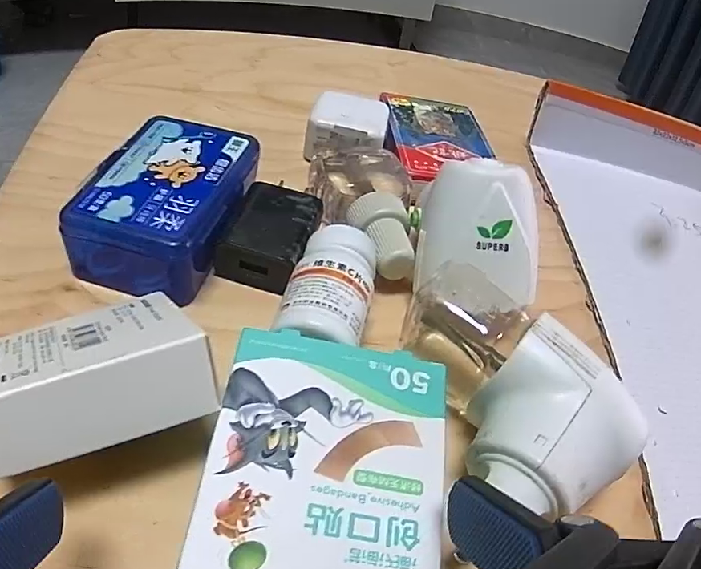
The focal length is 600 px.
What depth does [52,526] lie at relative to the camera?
11.5cm

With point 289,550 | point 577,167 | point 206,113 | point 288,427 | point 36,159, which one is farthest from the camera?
point 577,167

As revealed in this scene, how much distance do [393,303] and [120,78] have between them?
0.243 m

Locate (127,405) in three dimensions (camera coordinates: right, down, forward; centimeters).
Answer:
(-6.1, 3.3, 15.6)

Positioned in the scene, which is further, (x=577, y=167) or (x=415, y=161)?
(x=577, y=167)

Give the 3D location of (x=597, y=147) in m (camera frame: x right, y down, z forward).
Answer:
(0.168, -0.094, 0.374)

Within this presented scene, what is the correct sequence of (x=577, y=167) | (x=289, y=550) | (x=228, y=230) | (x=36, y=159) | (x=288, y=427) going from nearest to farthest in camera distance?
(x=289, y=550) < (x=288, y=427) < (x=228, y=230) < (x=36, y=159) < (x=577, y=167)

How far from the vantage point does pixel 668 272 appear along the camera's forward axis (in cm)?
31.3

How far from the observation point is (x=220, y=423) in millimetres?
165

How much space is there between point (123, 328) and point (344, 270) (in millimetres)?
82

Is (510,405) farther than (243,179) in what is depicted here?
No

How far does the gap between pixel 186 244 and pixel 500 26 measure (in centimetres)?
164.2

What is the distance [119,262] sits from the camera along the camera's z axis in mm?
220

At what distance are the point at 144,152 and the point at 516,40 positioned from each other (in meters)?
1.638

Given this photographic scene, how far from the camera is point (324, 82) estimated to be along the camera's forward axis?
39.1cm

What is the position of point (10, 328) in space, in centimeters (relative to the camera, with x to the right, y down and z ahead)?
(-13.3, 1.5, 20.9)

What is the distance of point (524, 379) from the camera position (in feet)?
0.589

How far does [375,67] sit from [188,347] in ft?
1.054

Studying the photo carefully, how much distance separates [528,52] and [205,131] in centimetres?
157.6

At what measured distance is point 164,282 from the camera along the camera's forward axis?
0.729 ft

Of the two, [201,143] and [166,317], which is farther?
[201,143]

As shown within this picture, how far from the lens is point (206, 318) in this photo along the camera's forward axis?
23.0 centimetres

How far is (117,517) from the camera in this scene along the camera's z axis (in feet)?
0.548
